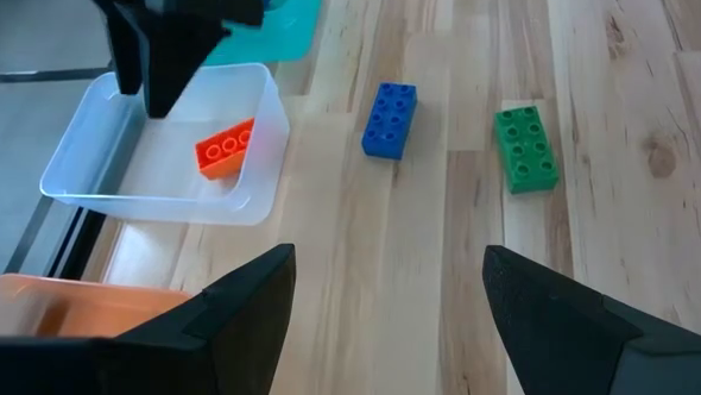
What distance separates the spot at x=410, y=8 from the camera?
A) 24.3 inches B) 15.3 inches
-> B)
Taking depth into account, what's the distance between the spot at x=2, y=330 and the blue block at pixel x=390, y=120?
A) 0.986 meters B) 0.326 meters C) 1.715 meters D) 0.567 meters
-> B)
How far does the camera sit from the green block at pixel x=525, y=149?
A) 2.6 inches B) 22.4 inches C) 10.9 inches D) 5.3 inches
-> C)
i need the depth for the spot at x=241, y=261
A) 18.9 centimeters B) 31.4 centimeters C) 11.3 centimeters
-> B)
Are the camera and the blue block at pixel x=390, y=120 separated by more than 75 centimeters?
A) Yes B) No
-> B)
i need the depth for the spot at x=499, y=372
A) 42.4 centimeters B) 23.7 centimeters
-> B)
